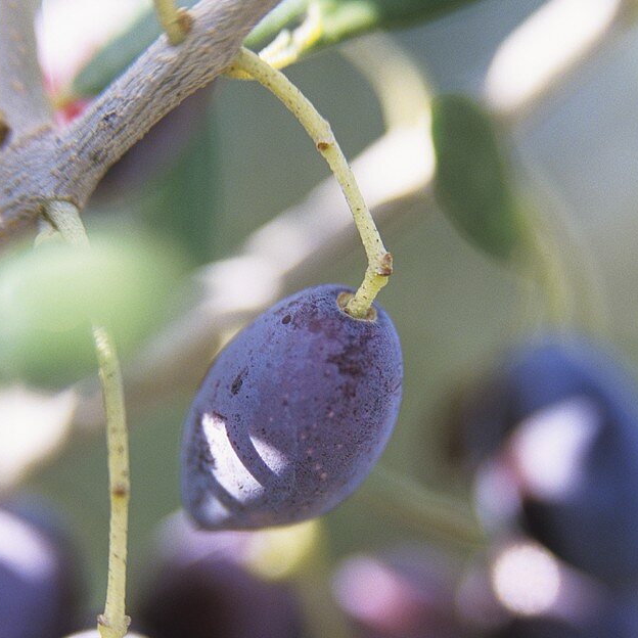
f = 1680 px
(1) Estimate the distance between the camera and the olive leaf at pixel x=476, y=177.
Solution: Approximately 141 mm
(2) Tell me how far into the scene the surface at x=316, y=327 sits, measured from the camera.
Solution: Approximately 108 mm
(3) Tell me how far into the scene the surface at x=574, y=9 sits, measured from the camera.
Solution: Approximately 160 mm
(4) Tell me the distance from the camera to the surface at x=273, y=428.
Solution: Approximately 108 mm
(5) Where along the depth axis is the surface at x=269, y=276, counting from the camera?
Solution: Approximately 163 mm
